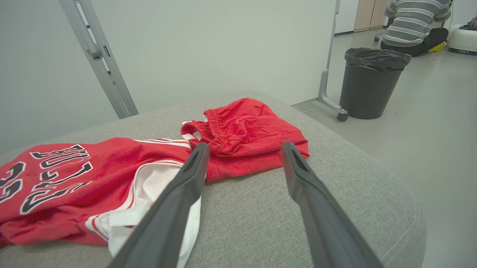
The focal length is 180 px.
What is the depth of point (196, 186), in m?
0.09
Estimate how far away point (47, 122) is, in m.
0.62
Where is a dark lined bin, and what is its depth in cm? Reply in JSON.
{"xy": [370, 89], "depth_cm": 92.0}
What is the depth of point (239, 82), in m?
0.85
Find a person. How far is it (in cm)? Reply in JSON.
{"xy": [413, 22], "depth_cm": 186.1}
